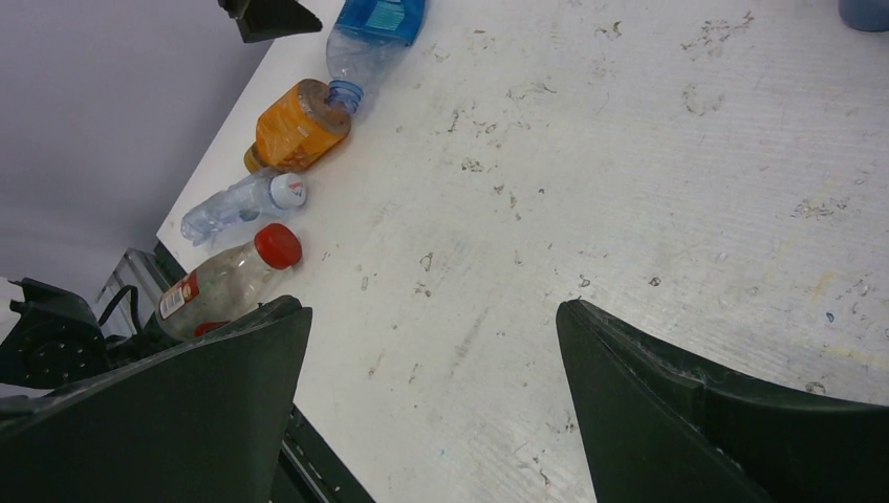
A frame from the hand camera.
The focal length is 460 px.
Which vertical edge of the frame is the closest one to the orange bottle located at (301, 126), left or right?
Options: left | right
Answer:
left
Would the orange bottle located at (301, 126) be on the right or left hand side of a person facing the camera head-on?
Options: right | left
Answer:
right
